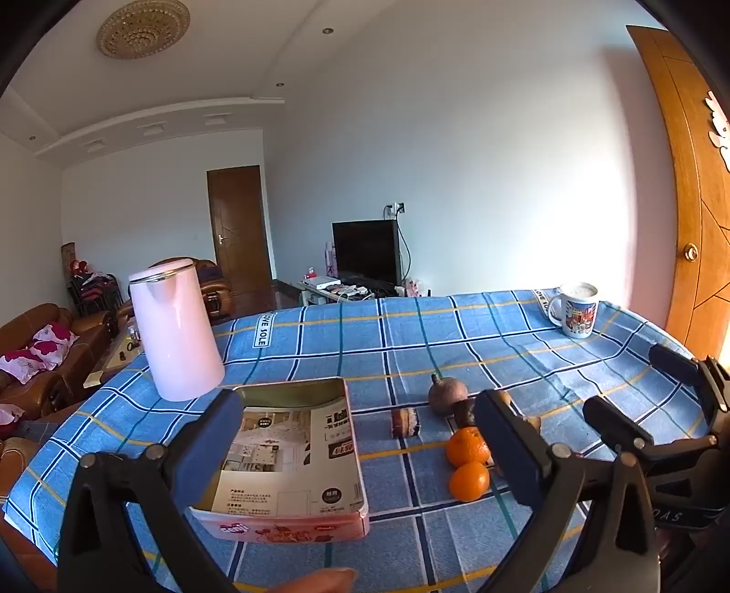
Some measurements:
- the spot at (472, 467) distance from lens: 20.5 cm
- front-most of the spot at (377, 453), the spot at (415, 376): The spot at (377, 453)
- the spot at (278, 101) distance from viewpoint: 286.5 cm
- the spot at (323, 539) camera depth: 17.0 cm
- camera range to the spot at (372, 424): 31.9 cm
